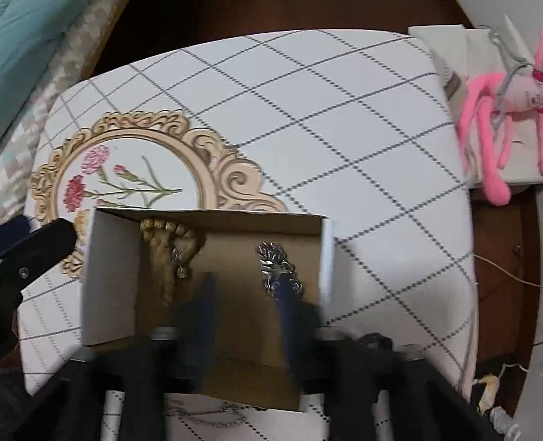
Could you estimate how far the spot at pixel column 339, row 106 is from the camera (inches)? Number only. 9.3
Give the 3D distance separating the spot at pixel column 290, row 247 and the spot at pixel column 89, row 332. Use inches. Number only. 7.1
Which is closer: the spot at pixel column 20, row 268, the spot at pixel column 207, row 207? spot at pixel column 20, row 268
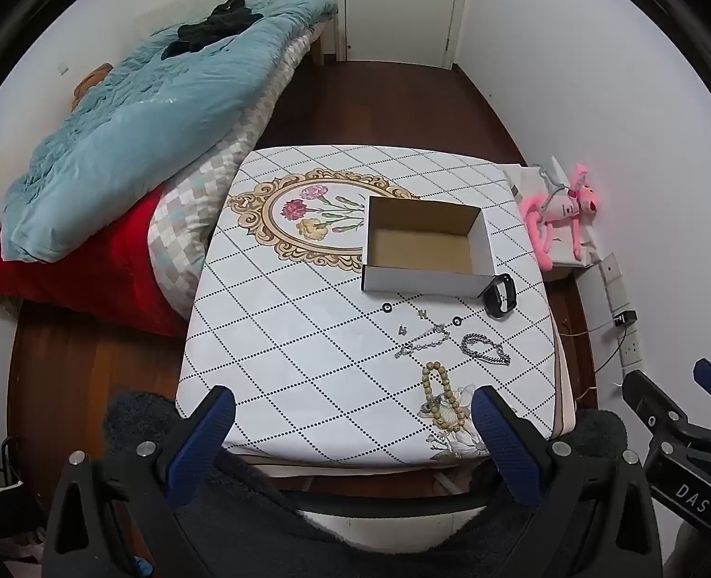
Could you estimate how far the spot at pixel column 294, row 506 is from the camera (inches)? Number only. 11.7
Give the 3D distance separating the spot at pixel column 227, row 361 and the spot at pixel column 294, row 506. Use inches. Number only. 8.7
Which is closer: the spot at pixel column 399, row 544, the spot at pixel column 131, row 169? spot at pixel column 399, row 544
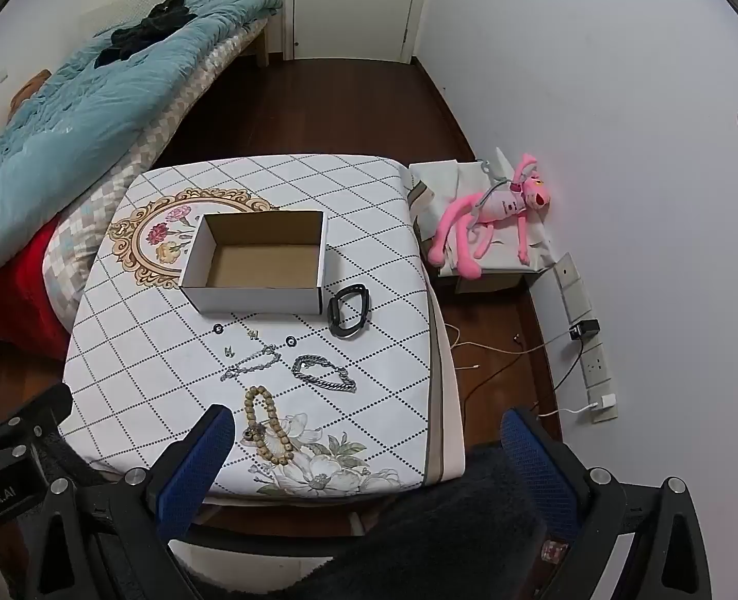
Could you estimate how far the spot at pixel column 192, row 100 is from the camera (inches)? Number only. 29.9
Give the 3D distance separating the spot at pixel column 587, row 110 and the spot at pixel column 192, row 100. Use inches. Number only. 44.7
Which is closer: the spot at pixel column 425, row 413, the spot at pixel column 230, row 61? spot at pixel column 425, row 413
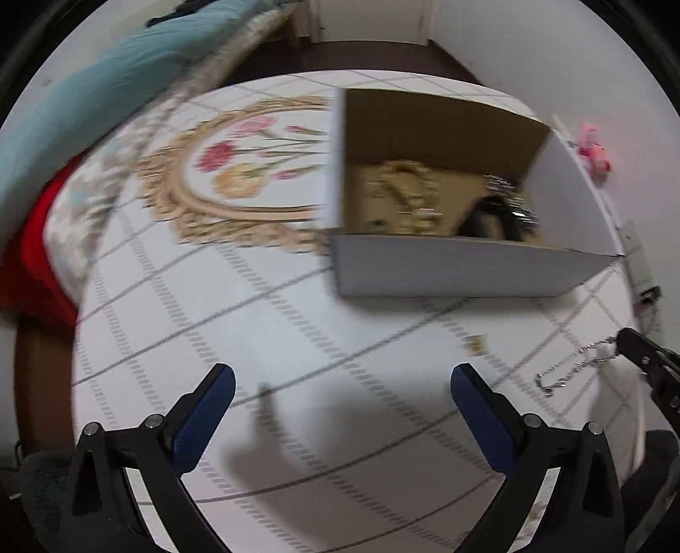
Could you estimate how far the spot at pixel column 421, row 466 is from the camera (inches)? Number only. 4.7
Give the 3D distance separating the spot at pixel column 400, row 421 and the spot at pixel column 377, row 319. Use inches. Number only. 2.4
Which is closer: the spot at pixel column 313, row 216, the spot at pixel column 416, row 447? spot at pixel column 416, row 447
